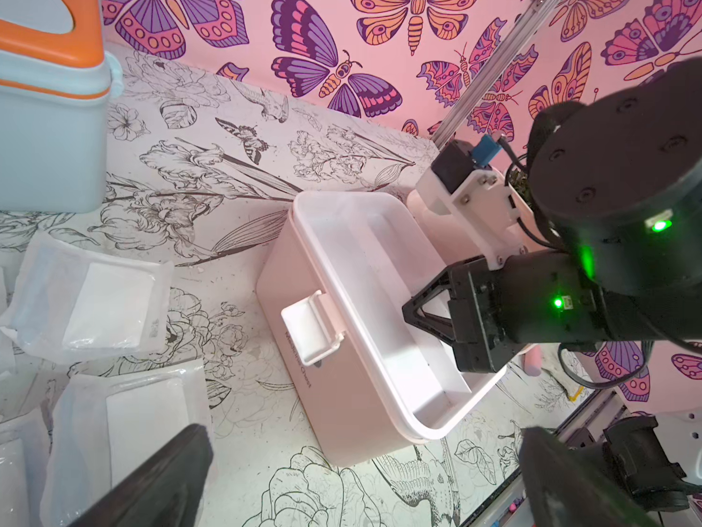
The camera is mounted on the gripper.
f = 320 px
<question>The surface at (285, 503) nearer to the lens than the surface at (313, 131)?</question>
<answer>Yes</answer>
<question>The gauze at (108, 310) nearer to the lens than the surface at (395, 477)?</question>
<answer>Yes</answer>
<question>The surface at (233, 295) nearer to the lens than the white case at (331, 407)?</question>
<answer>No</answer>
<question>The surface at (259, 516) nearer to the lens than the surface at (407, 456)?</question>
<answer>Yes</answer>
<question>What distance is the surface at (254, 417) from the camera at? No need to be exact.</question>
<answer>30 centimetres</answer>
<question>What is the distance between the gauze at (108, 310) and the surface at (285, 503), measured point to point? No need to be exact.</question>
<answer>22 centimetres</answer>
